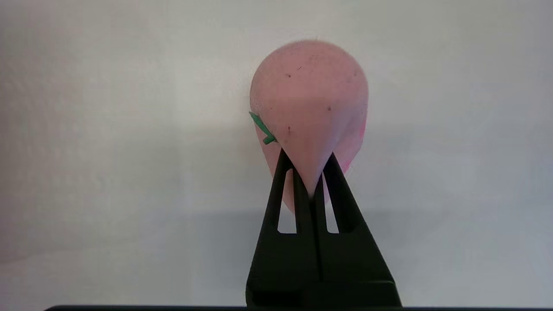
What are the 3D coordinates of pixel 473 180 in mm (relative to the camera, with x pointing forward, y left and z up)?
(228, -162, -20)

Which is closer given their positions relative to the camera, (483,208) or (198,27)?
(198,27)

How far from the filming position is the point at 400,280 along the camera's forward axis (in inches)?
9.19

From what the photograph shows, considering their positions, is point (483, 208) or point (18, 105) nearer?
point (18, 105)

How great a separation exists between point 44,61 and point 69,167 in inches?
3.05

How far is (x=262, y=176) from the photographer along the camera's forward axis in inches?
8.53

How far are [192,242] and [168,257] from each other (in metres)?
0.023

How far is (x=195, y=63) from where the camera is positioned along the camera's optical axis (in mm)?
205

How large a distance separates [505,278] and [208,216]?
0.258 metres

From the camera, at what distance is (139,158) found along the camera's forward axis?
210 millimetres

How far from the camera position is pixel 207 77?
20.6cm

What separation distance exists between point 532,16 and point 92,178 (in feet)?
1.176

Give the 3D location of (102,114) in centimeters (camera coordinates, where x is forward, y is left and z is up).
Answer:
(20.5, 12.9, 3.1)

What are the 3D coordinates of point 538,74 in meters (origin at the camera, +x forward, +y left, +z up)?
(0.220, -0.208, 0.065)

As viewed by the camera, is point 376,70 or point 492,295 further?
point 492,295

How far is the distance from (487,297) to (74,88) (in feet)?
1.226

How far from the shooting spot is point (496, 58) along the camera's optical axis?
8.55 inches

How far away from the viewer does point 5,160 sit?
205 mm

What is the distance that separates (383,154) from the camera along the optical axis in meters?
0.221

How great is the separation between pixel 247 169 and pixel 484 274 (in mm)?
222

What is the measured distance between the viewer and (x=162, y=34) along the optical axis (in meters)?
0.201
